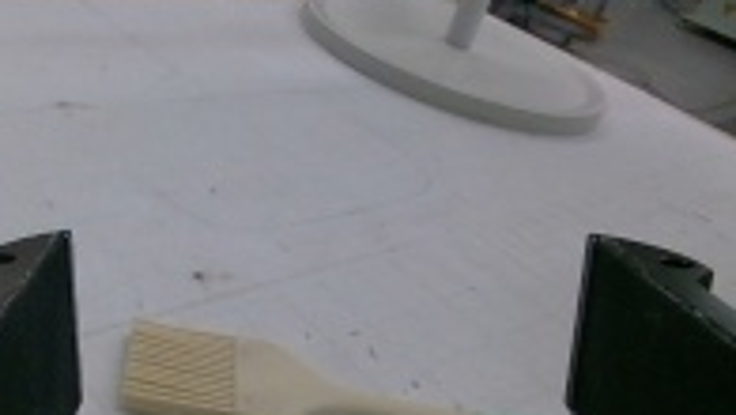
Tell me the distance between the camera and the ridged brush @ (243,379). I need it in centimetres. Answer in JSON. -> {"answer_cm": 21.0}
Work out how far point (515,390) is from the camera's viewpoint. I need it in centimetres. Answer in JSON. -> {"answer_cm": 26.3}
Point (643,330) vs point (617,43), which is nearer the lens? Answer in JSON. -> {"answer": "point (643,330)"}
Next, the distance between the ridged brush @ (243,379) and point (130,364). I need it in centimetres. Answer in JSON. -> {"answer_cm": 3.0}
